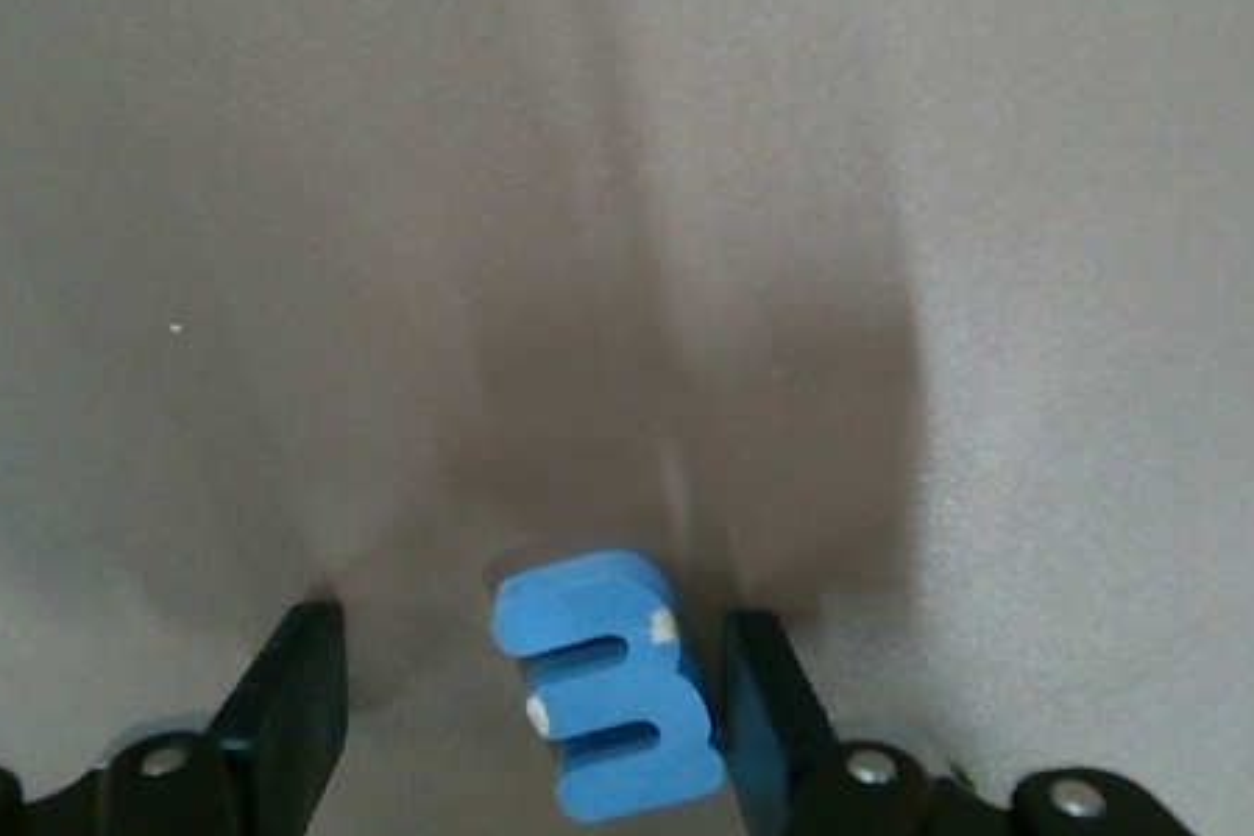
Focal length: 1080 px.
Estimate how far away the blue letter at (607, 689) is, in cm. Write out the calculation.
Real span ≈ 3.7 cm
Endpoints: (566, 561), (646, 810)
Span in the image = √((646 - 566)² + (810 - 561)²) = 262 px
Distance = focal length · real span / span in the image = 1080 · 3.7 / 262 = 15.3 cm
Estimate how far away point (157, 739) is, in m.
0.118
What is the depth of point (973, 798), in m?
0.117
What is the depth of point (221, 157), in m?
0.136
